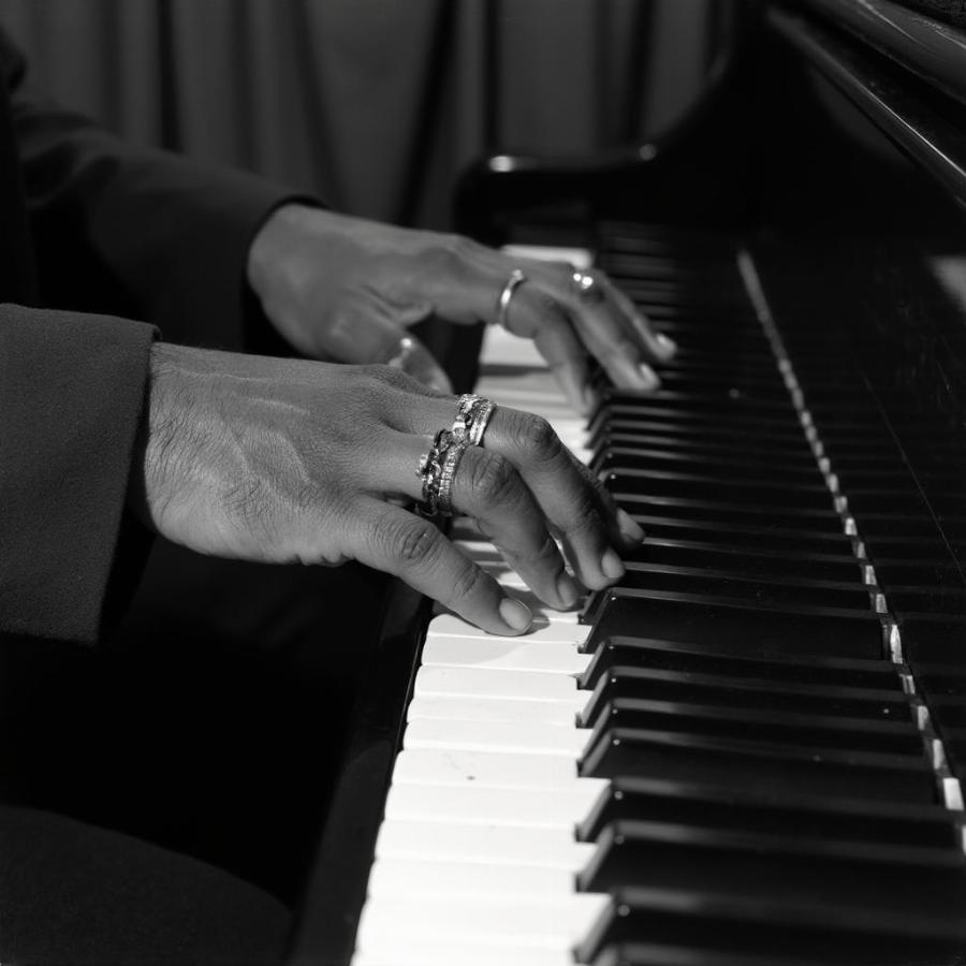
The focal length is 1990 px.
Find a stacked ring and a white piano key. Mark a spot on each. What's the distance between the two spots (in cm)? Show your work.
Stacked ring: pixel (439, 473), depth ≈ 50.9 cm
White piano key: pixel (484, 921), depth ≈ 41.9 cm
Difference in the image plane ≈ 9.5 cm
Depth difference = 50.9 - 41.9 = 9.0 cm
Distance = √(difference in the image plane² + depth difference²) = √(9.5² + 9.0²) = 13.1 cm
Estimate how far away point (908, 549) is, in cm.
52.3
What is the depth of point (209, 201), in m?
0.759
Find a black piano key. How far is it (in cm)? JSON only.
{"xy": [774, 813], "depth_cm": 44.2}
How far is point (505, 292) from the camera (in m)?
0.670
